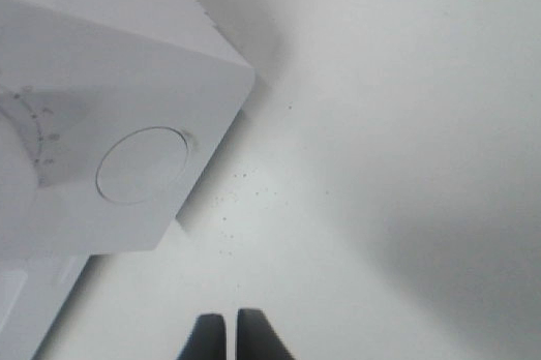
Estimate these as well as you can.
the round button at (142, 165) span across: 3.4 cm
